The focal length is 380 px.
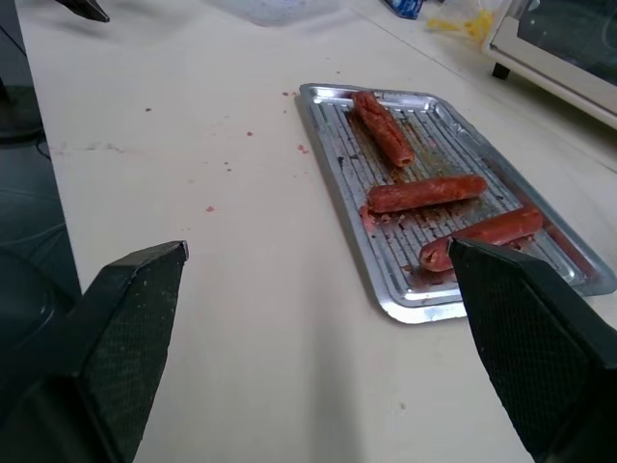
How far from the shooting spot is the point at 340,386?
5.89 inches

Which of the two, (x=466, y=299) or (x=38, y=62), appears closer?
(x=466, y=299)

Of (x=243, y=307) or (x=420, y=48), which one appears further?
(x=420, y=48)

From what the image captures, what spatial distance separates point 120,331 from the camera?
0.07 metres

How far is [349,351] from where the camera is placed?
6.35 inches

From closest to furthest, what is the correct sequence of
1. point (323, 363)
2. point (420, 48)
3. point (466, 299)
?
1. point (466, 299)
2. point (323, 363)
3. point (420, 48)

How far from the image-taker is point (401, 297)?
0.18 m

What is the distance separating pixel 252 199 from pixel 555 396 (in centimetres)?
18.0

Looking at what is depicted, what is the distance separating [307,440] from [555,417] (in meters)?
0.09

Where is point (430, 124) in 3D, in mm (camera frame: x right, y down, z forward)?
(110, -91, 330)

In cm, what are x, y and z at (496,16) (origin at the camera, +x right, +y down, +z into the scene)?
(22.2, -24.5, 43.3)

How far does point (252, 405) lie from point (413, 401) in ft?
0.21

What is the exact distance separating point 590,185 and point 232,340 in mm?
319

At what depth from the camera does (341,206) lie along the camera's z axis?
9.02 inches

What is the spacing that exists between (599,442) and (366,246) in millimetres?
145

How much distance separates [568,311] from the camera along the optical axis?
6.3 cm

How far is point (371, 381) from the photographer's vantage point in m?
0.15

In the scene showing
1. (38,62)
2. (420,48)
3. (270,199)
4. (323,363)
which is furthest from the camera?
(420,48)

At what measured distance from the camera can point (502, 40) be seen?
43.0cm

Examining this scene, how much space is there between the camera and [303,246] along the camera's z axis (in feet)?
0.66

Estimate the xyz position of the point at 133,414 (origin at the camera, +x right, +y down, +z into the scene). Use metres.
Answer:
(-0.031, 0.033, 0.068)

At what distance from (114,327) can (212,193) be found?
0.16 metres
